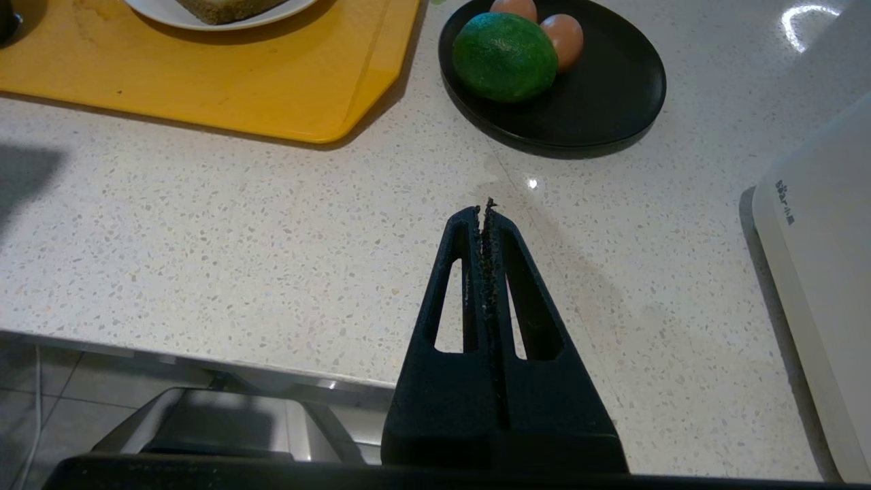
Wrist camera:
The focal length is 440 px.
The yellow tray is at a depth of 349 mm.
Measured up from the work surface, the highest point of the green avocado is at 63 mm.
